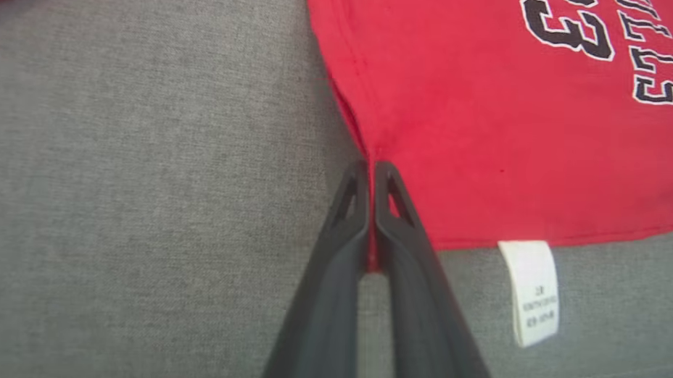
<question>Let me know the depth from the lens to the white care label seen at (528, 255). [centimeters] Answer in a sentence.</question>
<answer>In this image, the depth of the white care label seen at (528, 255) is roughly 17.7cm.</answer>
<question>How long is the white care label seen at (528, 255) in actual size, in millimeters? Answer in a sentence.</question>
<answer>The longest measurement of the white care label seen at (528, 255) is around 48mm.</answer>
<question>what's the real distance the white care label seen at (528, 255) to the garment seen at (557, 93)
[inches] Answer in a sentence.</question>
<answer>The garment seen at (557, 93) lies at a distance from the white care label seen at (528, 255) of about 4.1in.</answer>
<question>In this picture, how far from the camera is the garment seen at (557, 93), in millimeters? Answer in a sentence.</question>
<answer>The camera sees the garment seen at (557, 93) at a depth of 217mm.</answer>
